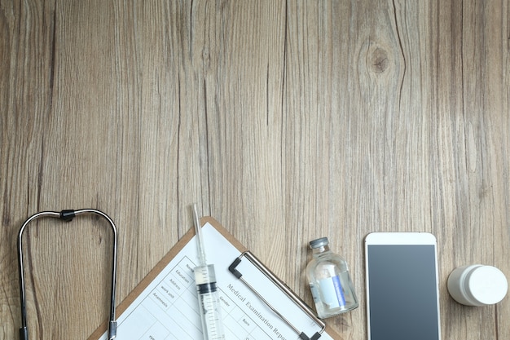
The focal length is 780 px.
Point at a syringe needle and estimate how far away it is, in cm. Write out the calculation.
Pixel: (199, 237)
Endpoints: (194, 203), (203, 265)
Apparent size = √((203 - 194)² + (265 - 203)²) = 63 px
Physical size ≈ 6.1 cm
Distance = focal length × physical size / apparent size = 780 × 6.1 / 63 = 75.5 cm
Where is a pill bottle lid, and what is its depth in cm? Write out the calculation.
Pixel: (487, 284)
Endpoints: (468, 275), (506, 293)
Apparent size = √((506 - 468)² + (293 - 275)²) = 42 px
Physical size ≈ 3.9 cm
Distance = focal length × physical size / apparent size = 780 × 3.9 / 42 = 72.4 cm
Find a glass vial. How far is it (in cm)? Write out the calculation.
Pixel: (329, 281)
Endpoints: (318, 239), (339, 313)
Apparent size = √((339 - 318)² + (313 - 239)²) = 77 px
Physical size ≈ 7.5 cm
Distance = focal length × physical size / apparent size = 780 × 7.5 / 77 = 76.0 cm
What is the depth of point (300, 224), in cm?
77.8
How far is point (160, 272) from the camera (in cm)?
76.8
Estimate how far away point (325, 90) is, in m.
0.791
